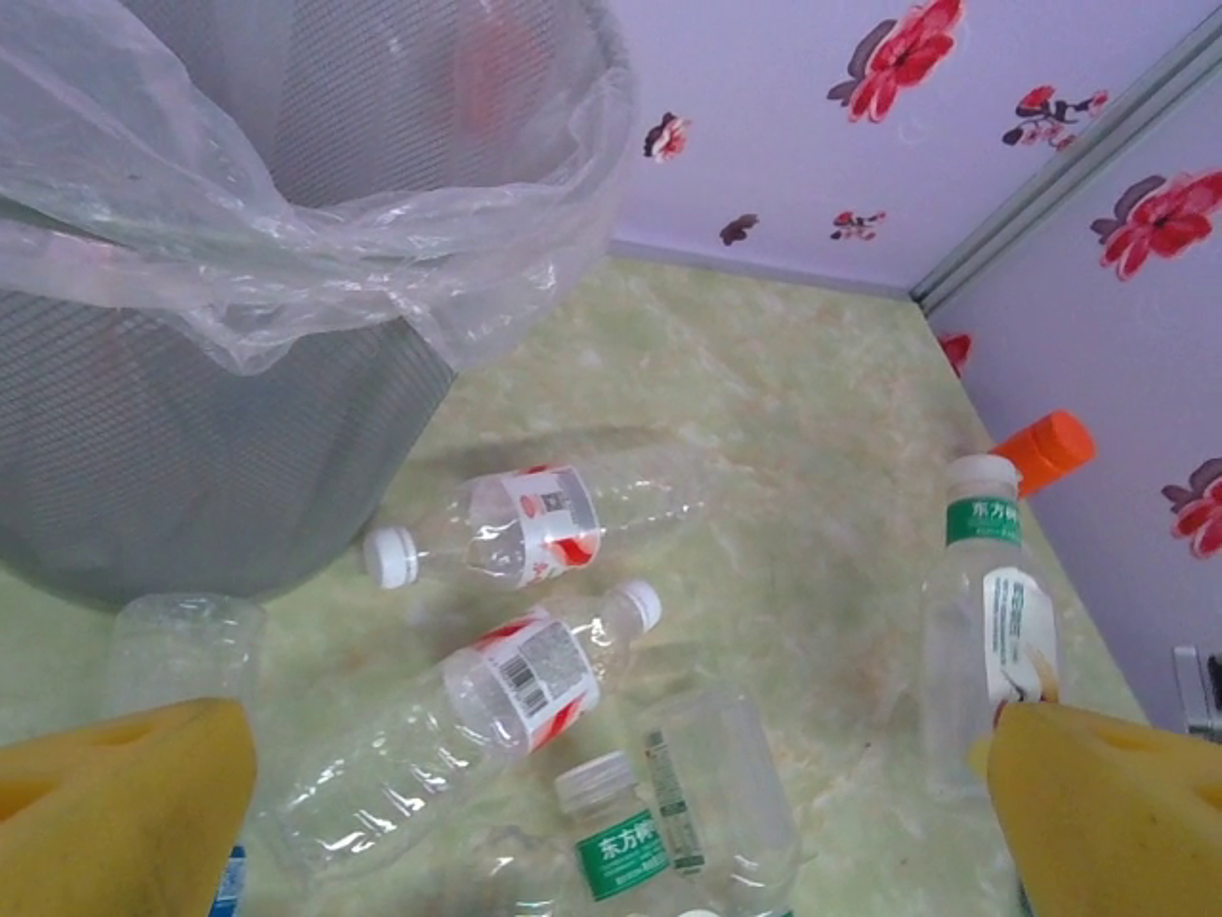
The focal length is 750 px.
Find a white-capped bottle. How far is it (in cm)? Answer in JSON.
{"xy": [358, 797], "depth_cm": 35.6}
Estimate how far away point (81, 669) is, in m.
0.335
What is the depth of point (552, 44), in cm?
28.2
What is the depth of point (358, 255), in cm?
15.3
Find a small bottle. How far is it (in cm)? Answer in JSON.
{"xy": [516, 530], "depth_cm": 40.5}
